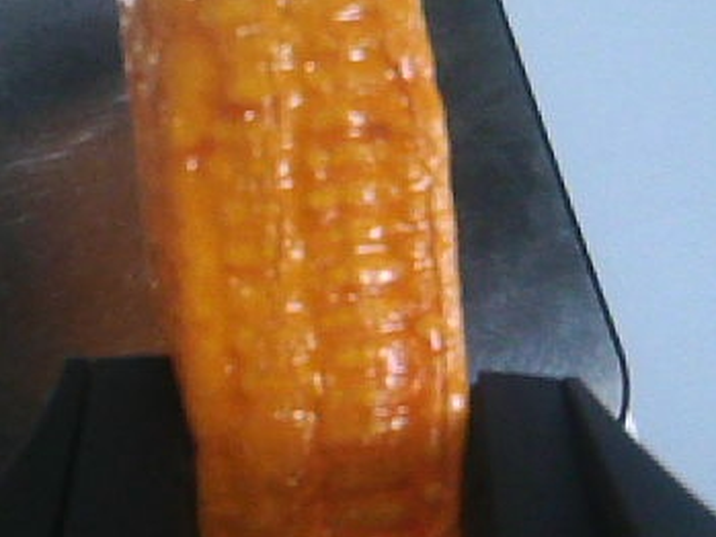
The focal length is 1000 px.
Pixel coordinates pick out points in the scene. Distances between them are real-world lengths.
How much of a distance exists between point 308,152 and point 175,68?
0.016 meters

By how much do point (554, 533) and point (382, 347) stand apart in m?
0.023

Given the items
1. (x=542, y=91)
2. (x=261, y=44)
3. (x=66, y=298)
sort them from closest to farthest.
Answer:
(x=261, y=44), (x=66, y=298), (x=542, y=91)

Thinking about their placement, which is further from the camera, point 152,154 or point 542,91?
point 542,91

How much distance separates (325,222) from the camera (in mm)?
98

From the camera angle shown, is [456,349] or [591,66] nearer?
[456,349]

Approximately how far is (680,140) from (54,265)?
18.8cm

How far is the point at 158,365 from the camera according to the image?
0.352ft

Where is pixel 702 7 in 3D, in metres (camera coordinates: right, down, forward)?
(0.104, -0.079, 0.304)

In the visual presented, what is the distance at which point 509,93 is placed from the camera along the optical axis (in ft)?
0.736

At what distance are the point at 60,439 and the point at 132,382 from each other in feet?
0.035

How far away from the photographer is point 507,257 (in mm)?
216

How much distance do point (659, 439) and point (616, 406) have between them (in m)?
0.056

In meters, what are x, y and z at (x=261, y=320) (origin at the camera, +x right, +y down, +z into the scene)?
(-0.009, 0.005, 0.097)

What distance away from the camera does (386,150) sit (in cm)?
10.1

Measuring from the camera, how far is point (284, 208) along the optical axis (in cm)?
9.7

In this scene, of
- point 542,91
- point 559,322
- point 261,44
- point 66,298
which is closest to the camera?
point 261,44

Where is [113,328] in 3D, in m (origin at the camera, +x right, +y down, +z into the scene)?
(-0.044, 0.011, 0.181)

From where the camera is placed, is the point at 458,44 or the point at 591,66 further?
the point at 591,66

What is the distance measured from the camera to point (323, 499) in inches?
3.92

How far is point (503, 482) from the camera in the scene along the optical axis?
9.7cm

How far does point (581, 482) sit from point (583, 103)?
19.8cm

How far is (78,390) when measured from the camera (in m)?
0.103
